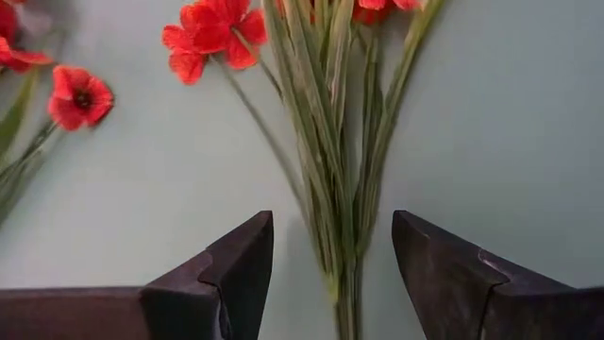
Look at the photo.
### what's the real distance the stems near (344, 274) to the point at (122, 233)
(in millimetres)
Approximately 107mm.

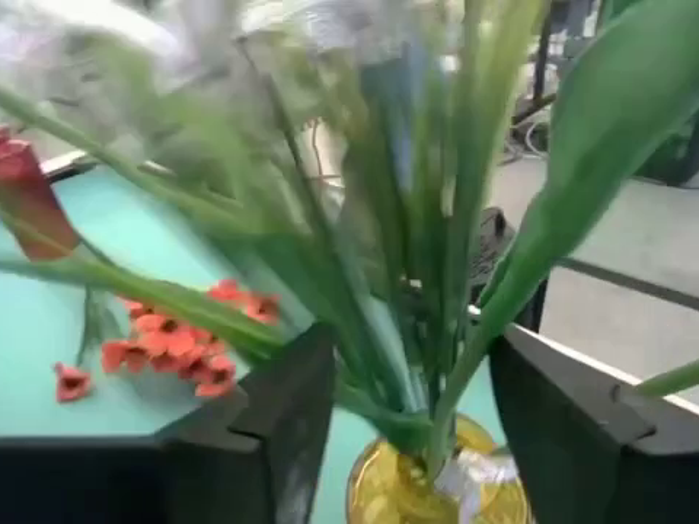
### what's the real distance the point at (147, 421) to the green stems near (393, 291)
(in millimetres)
Approximately 273mm.

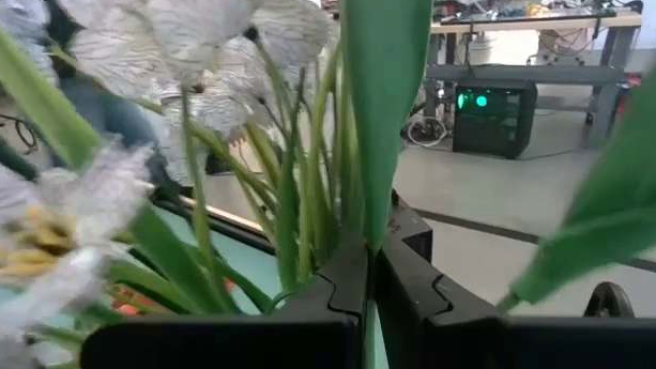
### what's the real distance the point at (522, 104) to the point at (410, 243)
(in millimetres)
Approximately 1936mm.

